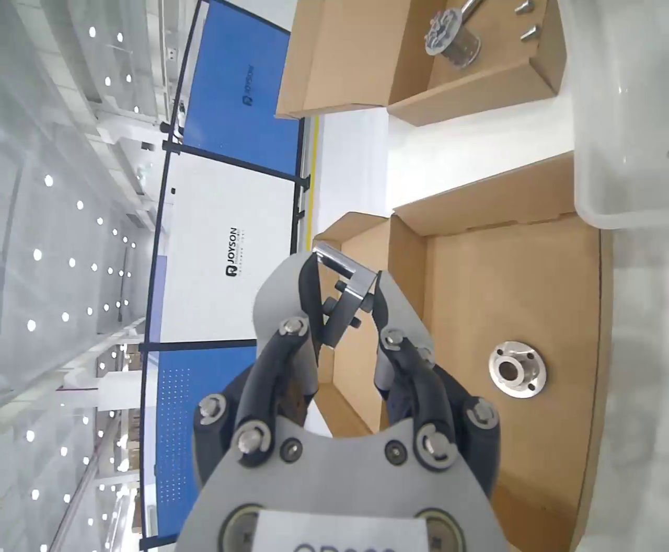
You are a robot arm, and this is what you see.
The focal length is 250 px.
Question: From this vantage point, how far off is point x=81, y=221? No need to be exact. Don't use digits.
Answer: three hundred sixty-eight centimetres

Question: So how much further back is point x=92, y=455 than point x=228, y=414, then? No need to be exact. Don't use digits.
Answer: three hundred forty-seven centimetres

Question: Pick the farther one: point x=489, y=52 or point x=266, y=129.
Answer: point x=266, y=129

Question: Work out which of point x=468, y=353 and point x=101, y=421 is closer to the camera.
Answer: point x=468, y=353

